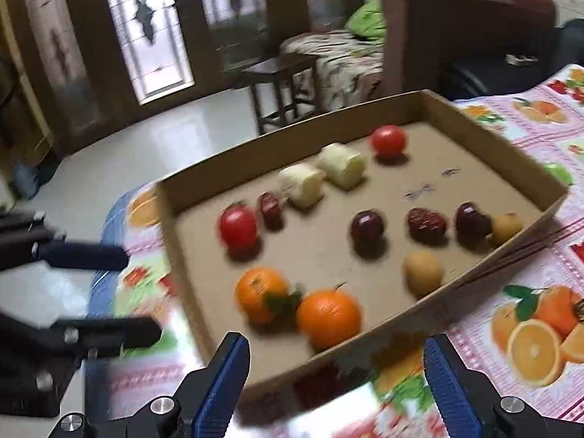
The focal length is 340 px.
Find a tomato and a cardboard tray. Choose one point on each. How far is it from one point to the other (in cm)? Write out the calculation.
Tomato: pixel (387, 140), depth: about 29.7 cm
Cardboard tray: pixel (494, 175), depth: about 29.7 cm
Difference across the image: about 11.0 cm
Depth difference = 29.7 - 29.7 = 0.0 cm
Straight-line distance = sqrt(difference across the image^2 + depth difference^2) = sqrt(11.0^2 + 0.0^2) = 11.0 cm
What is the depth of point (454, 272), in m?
0.23
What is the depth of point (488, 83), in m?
1.10
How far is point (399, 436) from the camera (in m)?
0.16
